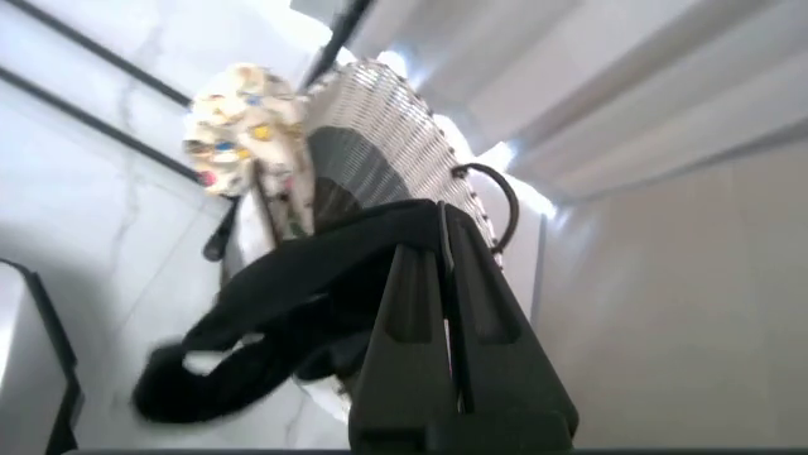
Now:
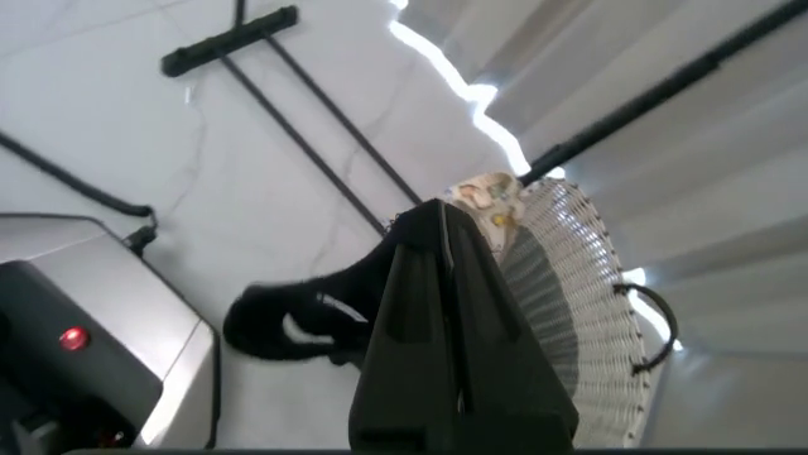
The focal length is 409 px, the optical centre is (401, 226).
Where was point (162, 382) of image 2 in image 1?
out of view
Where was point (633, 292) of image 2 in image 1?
[471, 172]
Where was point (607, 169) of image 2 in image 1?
[440, 42]
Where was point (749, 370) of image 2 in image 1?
[606, 209]
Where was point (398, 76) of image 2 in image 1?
out of view
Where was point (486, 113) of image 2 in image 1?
[295, 4]
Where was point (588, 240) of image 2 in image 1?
[417, 126]
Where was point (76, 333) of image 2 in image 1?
out of view
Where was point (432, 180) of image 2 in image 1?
hidden
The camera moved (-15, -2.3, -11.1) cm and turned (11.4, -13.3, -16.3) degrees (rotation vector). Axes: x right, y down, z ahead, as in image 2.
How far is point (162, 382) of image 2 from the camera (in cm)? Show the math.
Match in image 1: out of view, so can't triangulate
Depth ≈ 54.7 cm
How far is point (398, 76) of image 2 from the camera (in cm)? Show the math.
Match in image 1: out of view, so can't triangulate
Depth ≈ 122.9 cm
